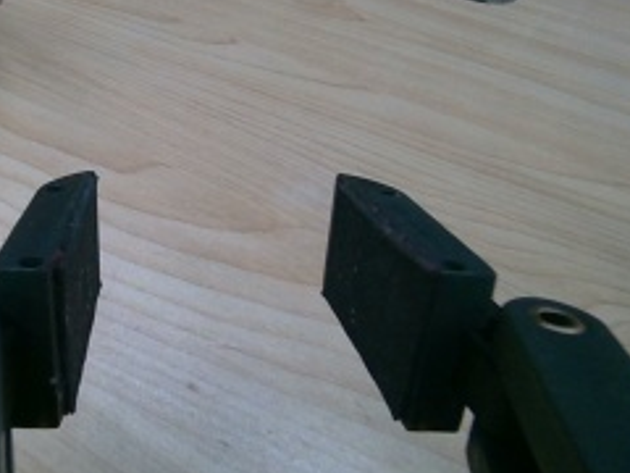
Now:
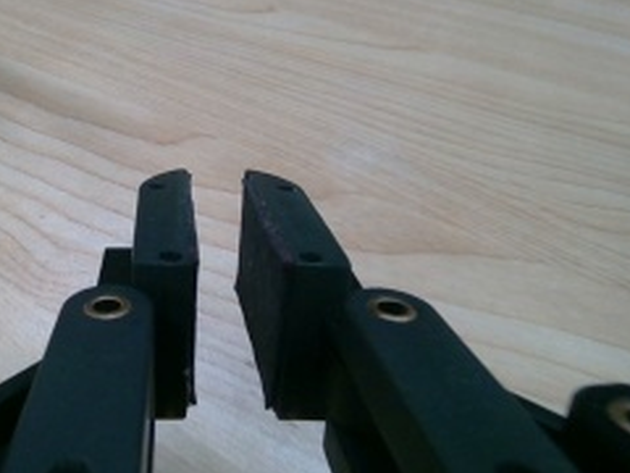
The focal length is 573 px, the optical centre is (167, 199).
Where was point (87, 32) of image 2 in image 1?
[56, 55]
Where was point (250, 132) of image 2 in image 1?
[205, 164]
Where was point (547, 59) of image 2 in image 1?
[481, 104]
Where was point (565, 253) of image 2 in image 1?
hidden
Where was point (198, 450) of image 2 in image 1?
[140, 466]
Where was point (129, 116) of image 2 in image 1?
[92, 143]
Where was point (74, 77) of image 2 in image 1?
[41, 100]
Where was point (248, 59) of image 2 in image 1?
[207, 90]
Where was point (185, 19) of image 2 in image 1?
[150, 47]
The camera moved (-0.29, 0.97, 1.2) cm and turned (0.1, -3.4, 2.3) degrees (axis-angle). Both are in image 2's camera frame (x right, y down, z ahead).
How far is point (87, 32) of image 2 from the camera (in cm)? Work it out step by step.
Match in image 1: (56, 55)
Lens distortion: small
Corrected for the turn = (56, 55) rotated by (-0.1, 3.4, -2.3) degrees = (85, 61)
Shift in y = 61 - 32 = 29 px
Pixels from centre = 61 - 199 = -138 px
Depth = (focal length · move down - pixels from centre · move ahead) / shift = (573 · 0.97 - (-138) · 1.2) / 29 = (555.81 - (-165.6)) / 29 = 721.41 / 29 = 24.9 cm
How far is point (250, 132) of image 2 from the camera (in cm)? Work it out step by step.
Match in image 1: (205, 164)
Lens distortion: small
Corrected for the turn = (205, 164) rotated by (-0.1, 3.4, -2.3) degrees = (238, 163)
Shift in y = 163 - 132 = 31 px
Pixels from centre = 163 - 199 = -36 px
Depth = (focal length · move down - pixels from centre · move ahead) / shift = (573 · 0.97 - (-36) · 1.2) / 31 = (555.81 - (-43.2)) / 31 = 599.01 / 31 = 19.3 cm
